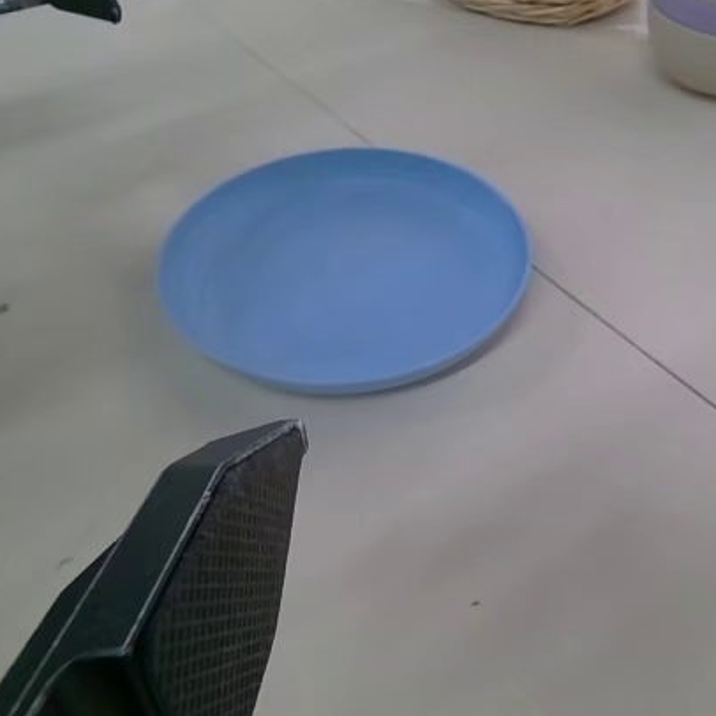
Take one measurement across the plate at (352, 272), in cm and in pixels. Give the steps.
Actual span ≈ 19.4 cm
Endpoints: (157, 272), (529, 272)
Span in pixels = 529 - 157 = 372 px
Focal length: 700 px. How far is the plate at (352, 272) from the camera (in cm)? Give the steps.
Distance = focal length * actual span / span in pixels = 700 * 19.4 / 372 = 36.5 cm
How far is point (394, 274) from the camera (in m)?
0.393
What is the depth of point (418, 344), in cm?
35.0
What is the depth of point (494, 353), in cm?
36.2
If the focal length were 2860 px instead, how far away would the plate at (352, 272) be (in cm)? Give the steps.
Distance = focal length * actual span / span in pixels = 2860 * 19.4 / 372 = 149.2 cm
